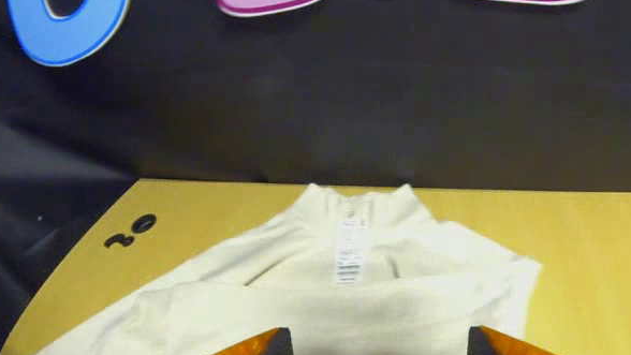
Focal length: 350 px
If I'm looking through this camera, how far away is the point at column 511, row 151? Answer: 0.418 m
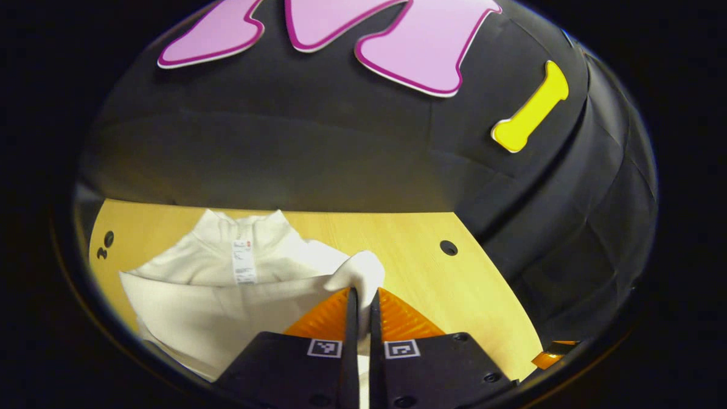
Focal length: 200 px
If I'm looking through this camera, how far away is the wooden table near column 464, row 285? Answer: 0.376 m
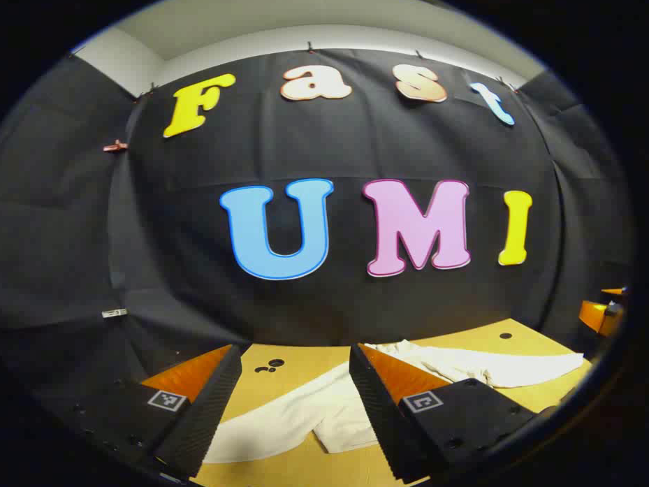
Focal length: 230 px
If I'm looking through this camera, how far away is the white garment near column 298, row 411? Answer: 0.369 m
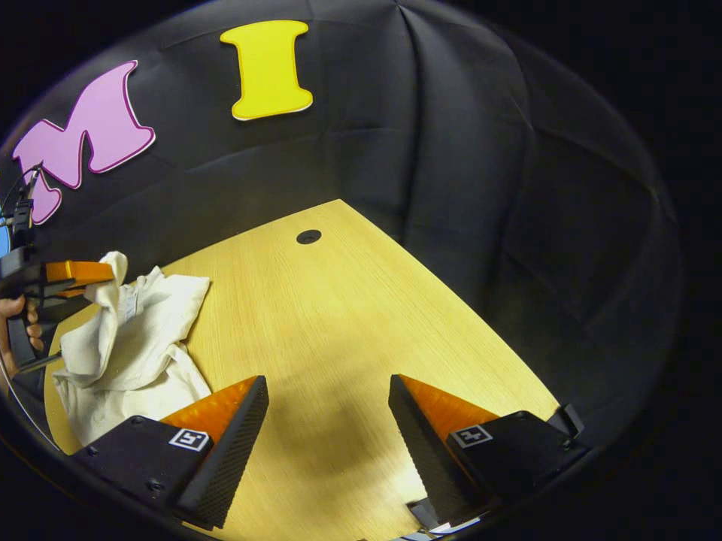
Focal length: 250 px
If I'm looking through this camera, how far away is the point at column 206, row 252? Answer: 0.515 m
